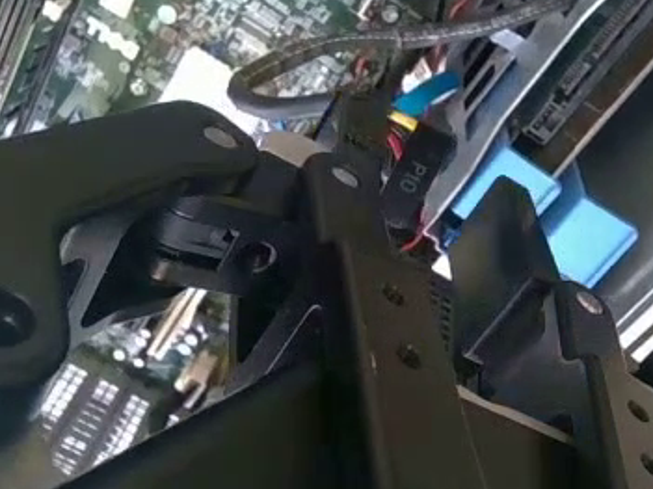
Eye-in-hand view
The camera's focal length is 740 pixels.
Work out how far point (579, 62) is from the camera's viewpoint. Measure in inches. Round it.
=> ~8 in
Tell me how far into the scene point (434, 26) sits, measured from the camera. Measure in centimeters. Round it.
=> ~21 cm
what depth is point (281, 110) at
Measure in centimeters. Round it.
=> ~20 cm
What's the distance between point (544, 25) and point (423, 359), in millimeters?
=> ~173 mm
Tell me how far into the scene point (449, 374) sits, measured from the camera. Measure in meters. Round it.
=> ~0.08 m
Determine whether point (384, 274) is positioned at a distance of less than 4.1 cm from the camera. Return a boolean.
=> False
